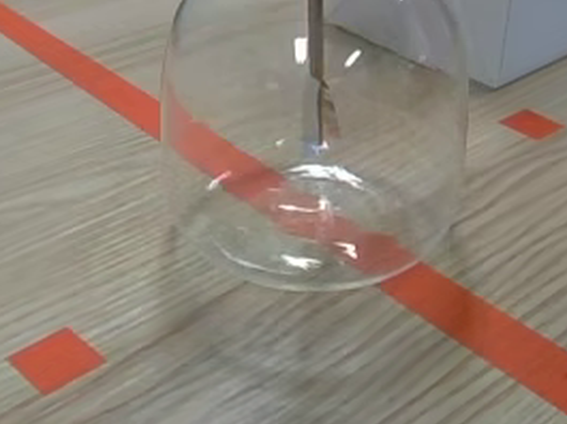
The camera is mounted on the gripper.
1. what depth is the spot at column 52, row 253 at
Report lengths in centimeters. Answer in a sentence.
In camera coordinates, the spot at column 52, row 253 has a depth of 29.5 centimeters.
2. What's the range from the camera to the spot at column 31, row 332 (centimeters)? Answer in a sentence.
The spot at column 31, row 332 sits 26.2 centimeters from the camera.
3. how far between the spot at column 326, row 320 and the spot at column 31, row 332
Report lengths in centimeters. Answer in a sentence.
Going straight from the spot at column 326, row 320 to the spot at column 31, row 332 covers 9.2 centimeters.
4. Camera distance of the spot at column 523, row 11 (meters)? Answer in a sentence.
The spot at column 523, row 11 lies at roughly 0.375 meters from the camera.
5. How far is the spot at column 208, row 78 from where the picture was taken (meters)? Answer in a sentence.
The depth of the spot at column 208, row 78 is 0.228 meters.
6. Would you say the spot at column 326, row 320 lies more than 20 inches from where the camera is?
no
